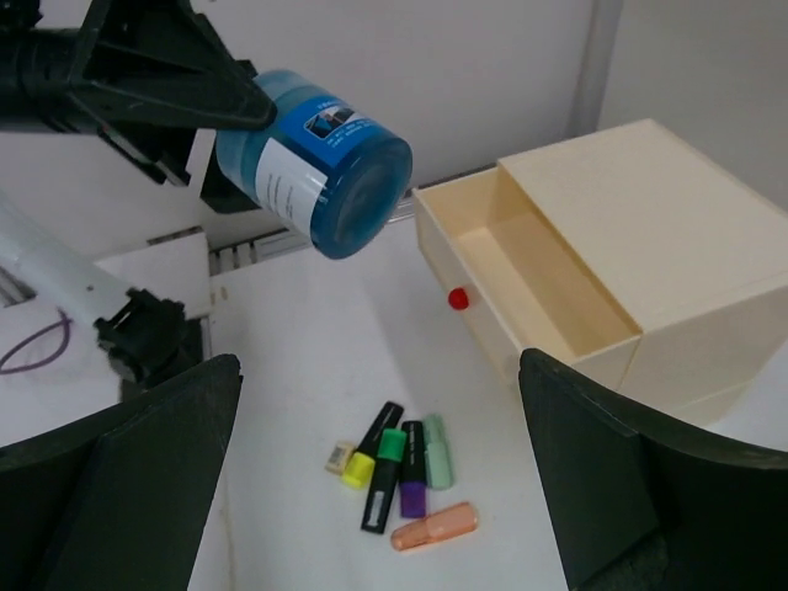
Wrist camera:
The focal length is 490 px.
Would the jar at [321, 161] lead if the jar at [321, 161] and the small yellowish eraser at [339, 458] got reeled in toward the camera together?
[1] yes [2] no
[1] yes
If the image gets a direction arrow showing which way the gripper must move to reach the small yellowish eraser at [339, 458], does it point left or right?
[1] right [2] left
[2] left
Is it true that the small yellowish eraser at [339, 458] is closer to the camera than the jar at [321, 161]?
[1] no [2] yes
[1] no
